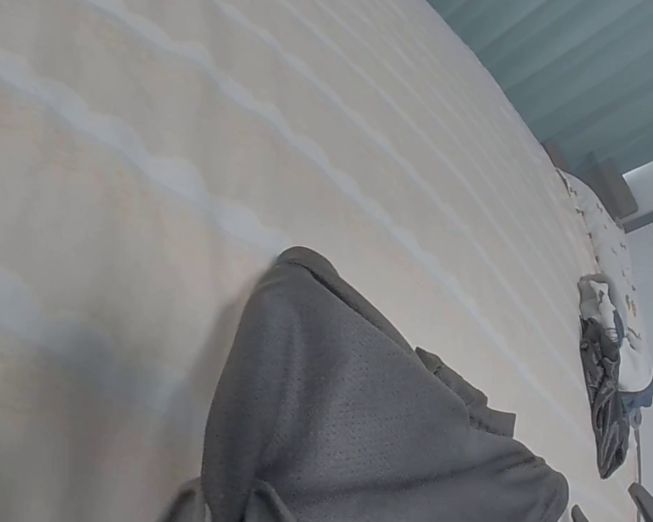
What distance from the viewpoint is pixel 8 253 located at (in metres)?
0.080

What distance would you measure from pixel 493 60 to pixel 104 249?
170.8 cm

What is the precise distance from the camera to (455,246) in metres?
0.304

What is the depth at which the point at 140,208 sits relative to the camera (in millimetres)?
119

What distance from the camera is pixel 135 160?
0.125m

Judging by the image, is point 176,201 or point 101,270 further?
point 176,201

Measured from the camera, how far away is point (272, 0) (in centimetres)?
26.7

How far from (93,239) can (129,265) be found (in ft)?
0.048

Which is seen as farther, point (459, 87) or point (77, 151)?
point (459, 87)

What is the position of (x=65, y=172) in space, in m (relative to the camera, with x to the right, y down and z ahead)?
(-0.086, -0.033, 0.102)

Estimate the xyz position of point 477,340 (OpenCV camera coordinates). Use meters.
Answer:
(0.116, 0.057, 0.275)

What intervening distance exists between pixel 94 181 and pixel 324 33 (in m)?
0.271

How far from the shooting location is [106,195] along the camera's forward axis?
0.111 m

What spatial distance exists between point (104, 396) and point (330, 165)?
172 mm

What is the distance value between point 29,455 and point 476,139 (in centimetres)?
58.4

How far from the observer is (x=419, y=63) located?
0.486 m

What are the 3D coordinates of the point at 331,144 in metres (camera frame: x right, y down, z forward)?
(0.005, -0.072, 0.227)

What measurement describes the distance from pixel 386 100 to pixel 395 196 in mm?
121

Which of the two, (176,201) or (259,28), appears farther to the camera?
(259,28)

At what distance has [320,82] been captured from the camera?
253mm

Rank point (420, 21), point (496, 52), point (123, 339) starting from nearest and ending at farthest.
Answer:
point (123, 339) → point (420, 21) → point (496, 52)

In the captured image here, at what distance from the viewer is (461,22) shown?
51.35 inches

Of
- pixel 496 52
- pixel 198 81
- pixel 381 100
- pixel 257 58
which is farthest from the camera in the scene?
pixel 496 52
